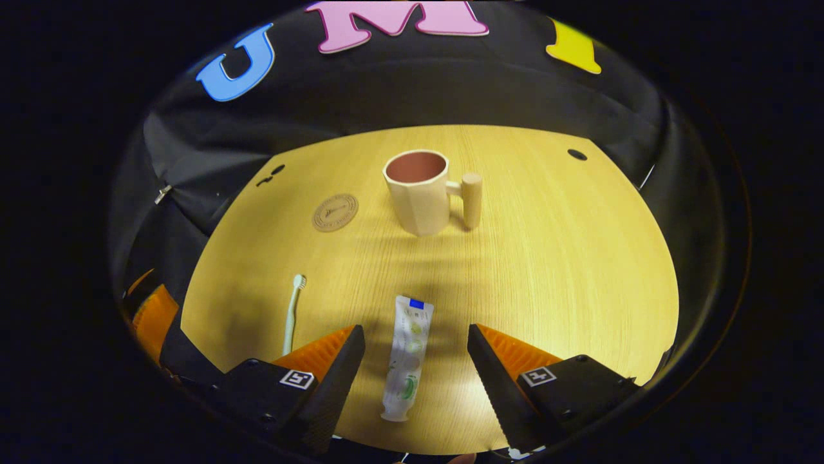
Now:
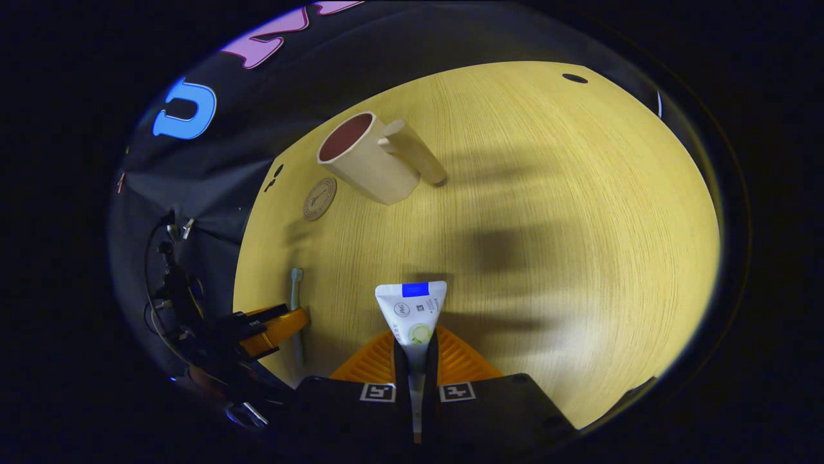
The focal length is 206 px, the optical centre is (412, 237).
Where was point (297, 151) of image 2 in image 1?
[304, 157]
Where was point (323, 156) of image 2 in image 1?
[393, 176]
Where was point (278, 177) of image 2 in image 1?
[276, 176]
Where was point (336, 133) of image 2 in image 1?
[402, 160]
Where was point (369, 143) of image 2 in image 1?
[441, 181]
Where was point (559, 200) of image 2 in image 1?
[553, 254]
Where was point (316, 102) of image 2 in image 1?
[346, 115]
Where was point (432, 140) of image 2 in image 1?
hidden
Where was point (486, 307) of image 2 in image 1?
[502, 324]
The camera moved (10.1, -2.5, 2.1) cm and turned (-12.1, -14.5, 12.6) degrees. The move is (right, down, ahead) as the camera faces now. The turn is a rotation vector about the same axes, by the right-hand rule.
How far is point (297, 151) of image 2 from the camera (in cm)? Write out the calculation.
Same point in image 1: (304, 157)
Lens distortion: too large to triangulate
Depth by eye ≈ 54.2 cm
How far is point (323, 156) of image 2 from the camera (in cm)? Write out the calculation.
Same point in image 1: (393, 176)
Lens distortion: too large to triangulate
Depth by eye ≈ 19.3 cm
